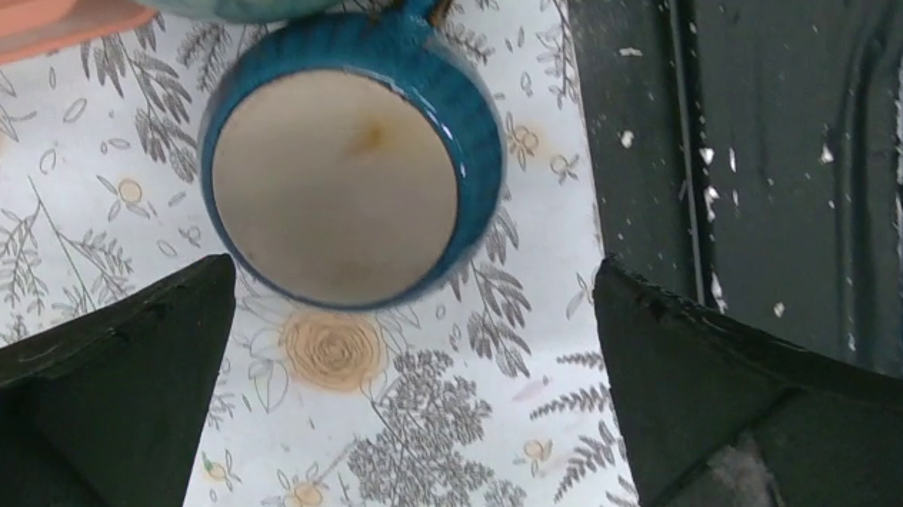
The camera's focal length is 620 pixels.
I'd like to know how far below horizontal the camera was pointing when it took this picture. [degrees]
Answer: about 65 deg
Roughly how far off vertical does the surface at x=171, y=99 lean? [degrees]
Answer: about 90 deg
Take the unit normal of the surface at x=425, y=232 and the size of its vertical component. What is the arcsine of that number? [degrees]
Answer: about 89 deg
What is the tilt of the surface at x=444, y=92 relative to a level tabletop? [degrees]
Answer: about 53 deg
